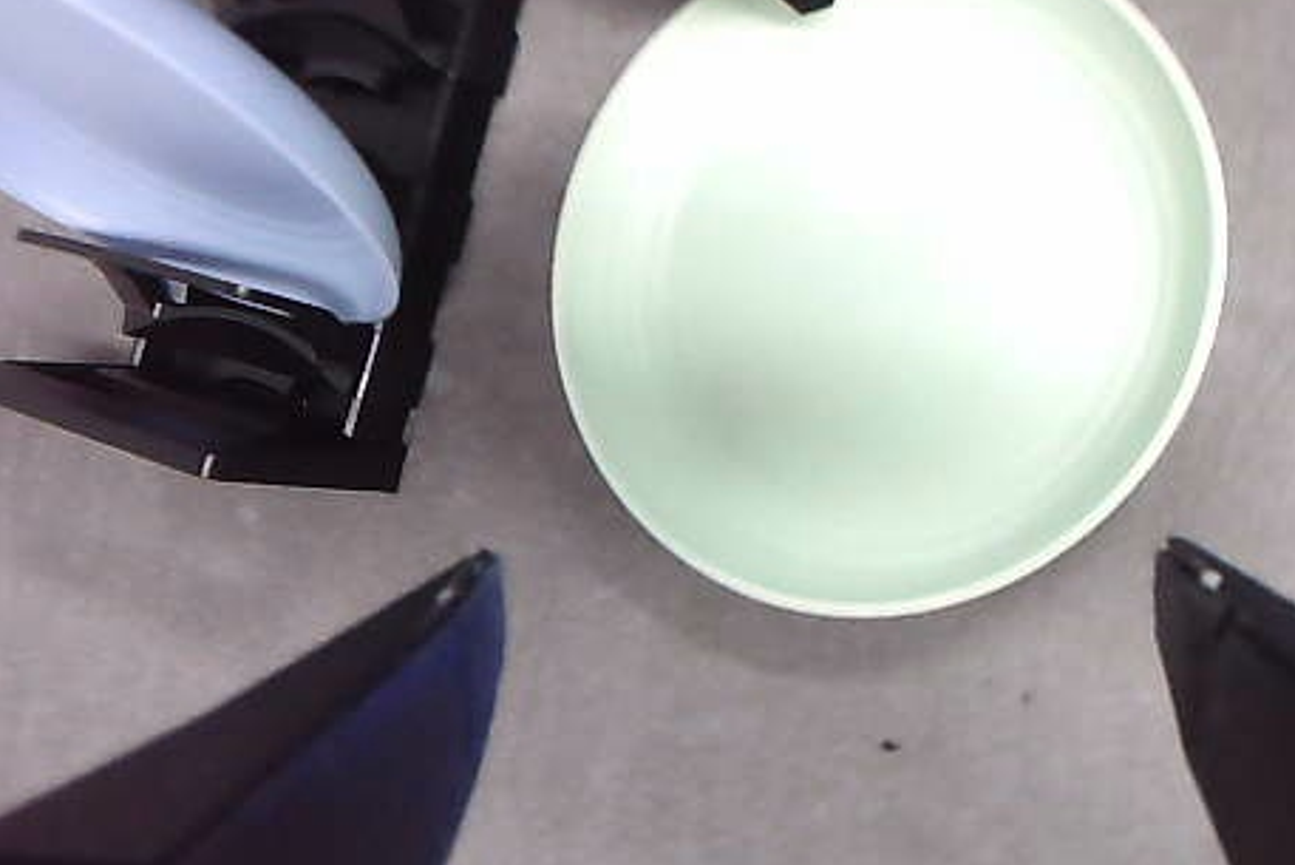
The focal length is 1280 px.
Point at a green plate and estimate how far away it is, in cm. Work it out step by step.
Pixel: (888, 262)
Endpoints: (571, 406), (1212, 139)
Apparent size = sqrt((1212 - 571)**2 + (406 - 139)**2) = 694 px
Real size ~ 20.1 cm
Depth = focal length * real size / apparent size = 1280 * 20.1 / 694 = 37.1 cm
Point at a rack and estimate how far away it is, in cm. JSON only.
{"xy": [429, 75], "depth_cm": 43.7}
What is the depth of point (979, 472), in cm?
36.4
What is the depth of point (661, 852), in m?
0.39
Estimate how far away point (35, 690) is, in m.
0.49
